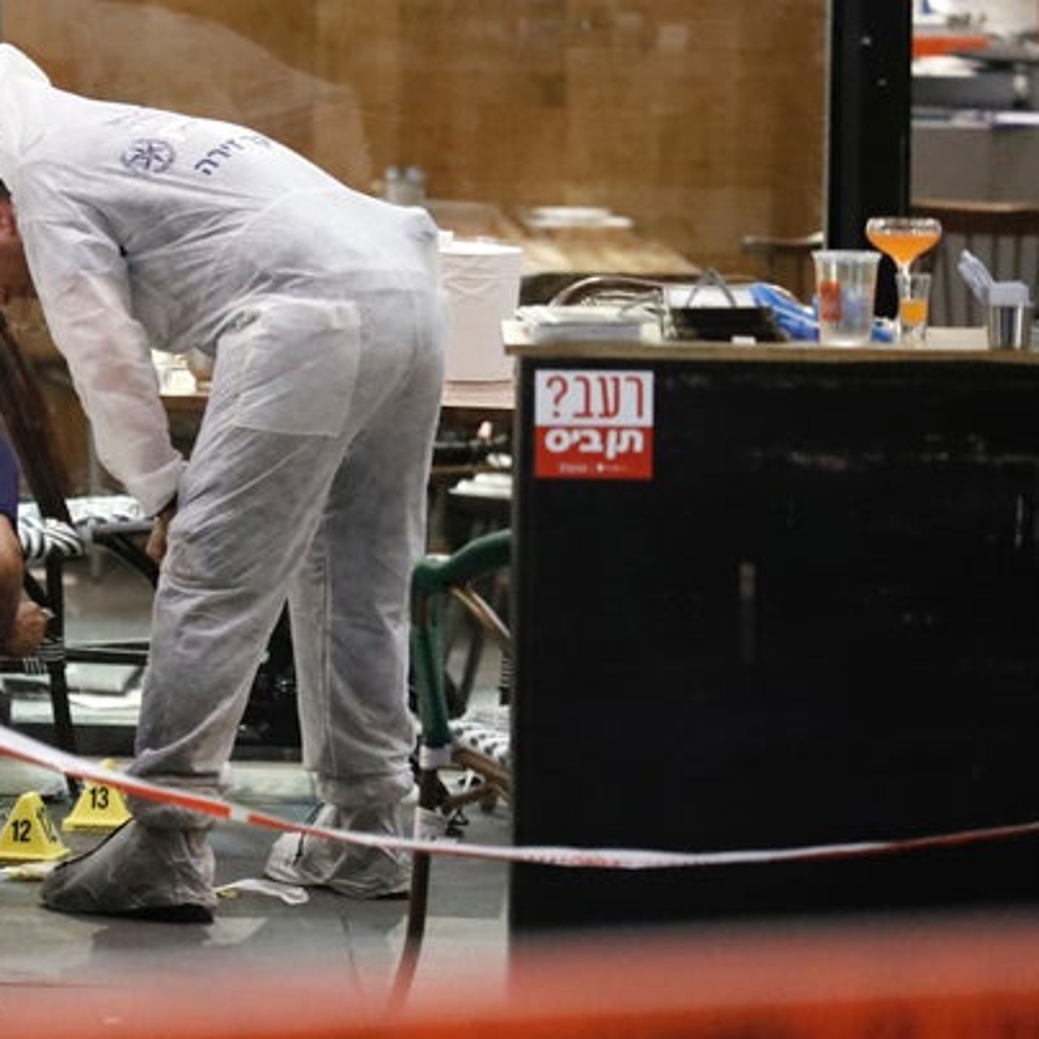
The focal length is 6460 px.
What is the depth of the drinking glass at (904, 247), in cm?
1325.8
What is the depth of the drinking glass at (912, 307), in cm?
1288.3
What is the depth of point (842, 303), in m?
11.832
